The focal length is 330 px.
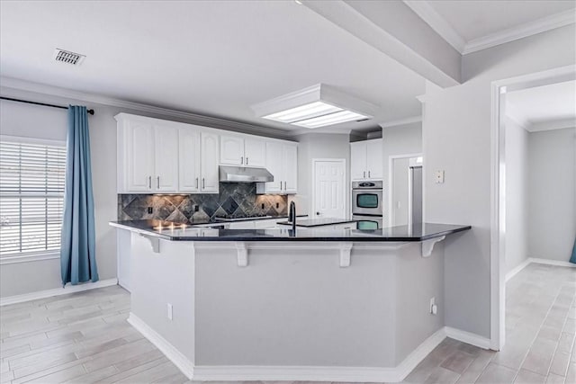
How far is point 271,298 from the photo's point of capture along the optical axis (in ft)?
7.55

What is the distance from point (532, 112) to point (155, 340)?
595 centimetres

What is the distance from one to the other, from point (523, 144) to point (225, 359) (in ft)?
19.9

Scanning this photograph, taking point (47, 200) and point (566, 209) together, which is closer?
point (47, 200)

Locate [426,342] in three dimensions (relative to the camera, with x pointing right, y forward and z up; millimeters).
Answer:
(1100, 2654, -1197)

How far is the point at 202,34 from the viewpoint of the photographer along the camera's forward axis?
2.68 meters

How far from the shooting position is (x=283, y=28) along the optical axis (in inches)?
101

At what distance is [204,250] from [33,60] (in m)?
2.71

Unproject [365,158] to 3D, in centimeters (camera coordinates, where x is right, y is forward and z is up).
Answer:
(149, 638, 64)

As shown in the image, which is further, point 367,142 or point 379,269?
point 367,142

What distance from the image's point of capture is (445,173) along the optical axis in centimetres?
297

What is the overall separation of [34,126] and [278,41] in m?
3.24

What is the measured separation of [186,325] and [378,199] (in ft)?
14.8

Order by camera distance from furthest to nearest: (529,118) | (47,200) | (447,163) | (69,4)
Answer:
(529,118)
(47,200)
(447,163)
(69,4)

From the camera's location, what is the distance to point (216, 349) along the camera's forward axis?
7.56 ft

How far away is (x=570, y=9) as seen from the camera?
2252mm

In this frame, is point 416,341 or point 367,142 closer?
point 416,341

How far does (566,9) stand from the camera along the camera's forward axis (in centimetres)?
226

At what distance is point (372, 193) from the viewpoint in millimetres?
6246

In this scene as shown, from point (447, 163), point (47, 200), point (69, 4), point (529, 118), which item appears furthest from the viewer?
point (529, 118)

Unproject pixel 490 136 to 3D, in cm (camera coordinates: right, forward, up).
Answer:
(165, 271, 45)

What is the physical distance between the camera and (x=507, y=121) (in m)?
4.99

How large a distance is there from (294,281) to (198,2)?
199 cm
